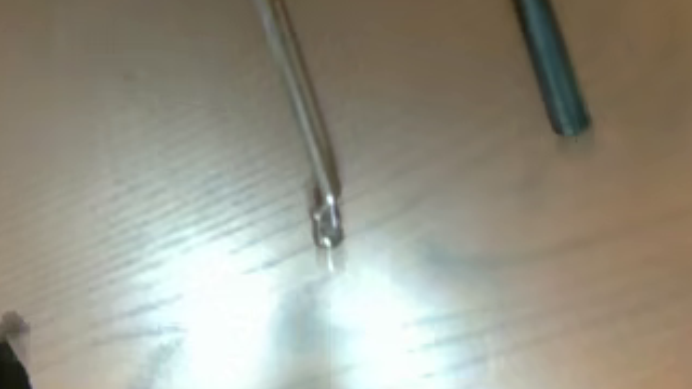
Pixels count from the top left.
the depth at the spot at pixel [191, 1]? 28.5 cm
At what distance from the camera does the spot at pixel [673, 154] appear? 33.4 cm
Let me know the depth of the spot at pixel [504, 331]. 36.6 cm
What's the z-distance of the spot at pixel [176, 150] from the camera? 31.0 cm
